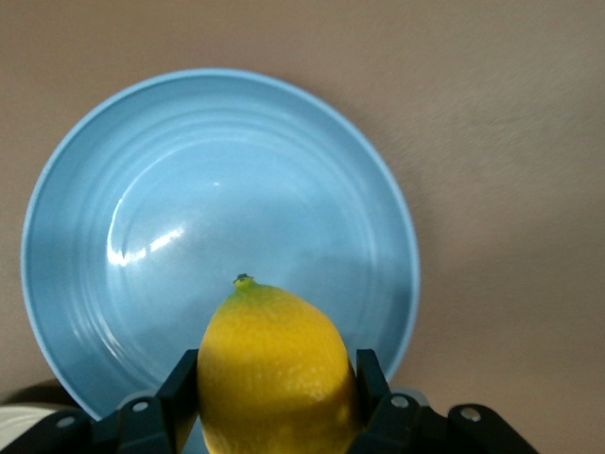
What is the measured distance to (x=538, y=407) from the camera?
0.647 ft

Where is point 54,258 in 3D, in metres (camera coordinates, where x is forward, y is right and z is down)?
(0.189, -0.131, 0.016)

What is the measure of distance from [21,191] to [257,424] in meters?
0.195

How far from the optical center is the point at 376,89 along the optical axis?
0.189m

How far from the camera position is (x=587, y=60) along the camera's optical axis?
0.179m

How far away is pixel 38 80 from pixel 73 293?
12.0cm

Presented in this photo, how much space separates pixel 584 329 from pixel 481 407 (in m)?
0.131

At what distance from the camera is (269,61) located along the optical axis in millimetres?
192

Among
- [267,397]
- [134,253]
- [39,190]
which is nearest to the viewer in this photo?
[267,397]

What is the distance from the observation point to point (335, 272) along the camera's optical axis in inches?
7.53

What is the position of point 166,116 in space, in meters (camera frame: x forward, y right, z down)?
(0.184, -0.069, -0.056)

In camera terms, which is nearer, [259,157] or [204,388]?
[204,388]

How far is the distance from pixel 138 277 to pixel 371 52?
17.3cm

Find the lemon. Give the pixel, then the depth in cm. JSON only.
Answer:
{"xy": [275, 370], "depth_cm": 11.9}

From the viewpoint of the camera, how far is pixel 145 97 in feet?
0.570

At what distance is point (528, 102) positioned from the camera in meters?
0.183

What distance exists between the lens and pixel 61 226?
0.189 m

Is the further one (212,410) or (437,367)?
(437,367)
